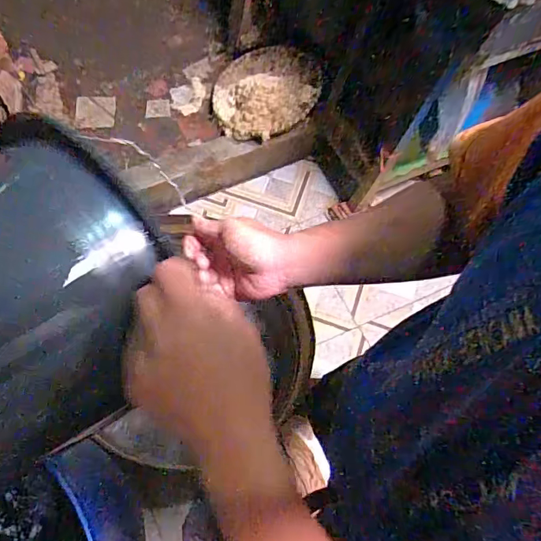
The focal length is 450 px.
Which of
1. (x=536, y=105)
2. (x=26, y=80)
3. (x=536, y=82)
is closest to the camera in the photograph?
(x=536, y=105)

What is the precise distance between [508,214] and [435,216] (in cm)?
13.4

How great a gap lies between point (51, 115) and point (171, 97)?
427mm

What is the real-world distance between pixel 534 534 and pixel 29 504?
0.716 metres

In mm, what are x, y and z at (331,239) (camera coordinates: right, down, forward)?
(52, -28, 473)

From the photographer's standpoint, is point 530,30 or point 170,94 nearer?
point 530,30

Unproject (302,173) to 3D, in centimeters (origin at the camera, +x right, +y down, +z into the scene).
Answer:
(8.5, -32.9, 167.8)

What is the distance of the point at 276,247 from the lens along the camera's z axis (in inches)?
18.56

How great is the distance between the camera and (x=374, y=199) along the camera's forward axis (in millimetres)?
1550

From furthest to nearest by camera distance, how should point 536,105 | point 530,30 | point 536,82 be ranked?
point 536,82, point 530,30, point 536,105

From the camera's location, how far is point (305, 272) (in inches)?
18.84

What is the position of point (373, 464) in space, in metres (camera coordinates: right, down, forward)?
(0.071, 0.146, 0.344)

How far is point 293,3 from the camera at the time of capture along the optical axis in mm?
1488

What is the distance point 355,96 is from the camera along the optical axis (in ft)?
4.856

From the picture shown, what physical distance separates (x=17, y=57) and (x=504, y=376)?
1689mm

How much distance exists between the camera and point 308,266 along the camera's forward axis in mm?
477

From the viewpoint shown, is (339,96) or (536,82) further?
(339,96)

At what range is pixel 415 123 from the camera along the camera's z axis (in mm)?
1305

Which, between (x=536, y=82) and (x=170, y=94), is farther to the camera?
(x=170, y=94)

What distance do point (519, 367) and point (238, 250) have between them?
25.6 cm

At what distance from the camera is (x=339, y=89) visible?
1481mm

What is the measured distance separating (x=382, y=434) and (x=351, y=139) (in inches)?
53.40

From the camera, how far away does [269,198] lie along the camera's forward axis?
64.49 inches
